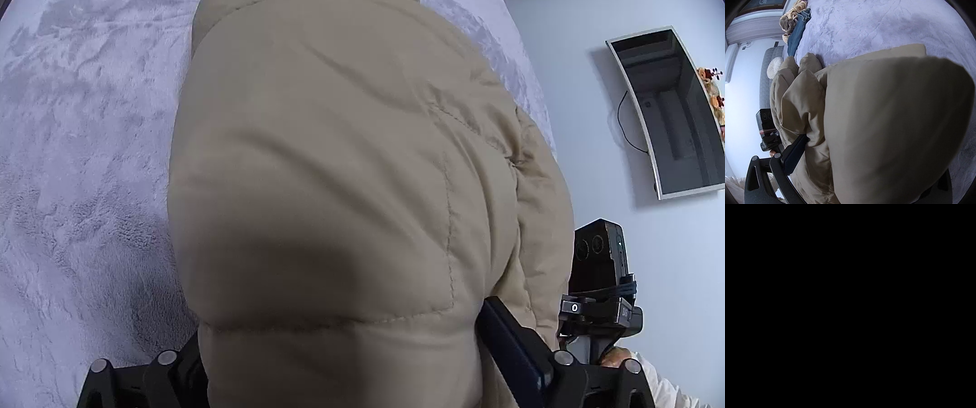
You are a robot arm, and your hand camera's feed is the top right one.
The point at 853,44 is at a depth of 12 centimetres.
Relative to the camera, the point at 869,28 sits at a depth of 10 centimetres.
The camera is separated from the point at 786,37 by 55 centimetres.
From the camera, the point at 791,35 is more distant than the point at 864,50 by 39 centimetres.
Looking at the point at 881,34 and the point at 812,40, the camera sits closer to the point at 881,34.
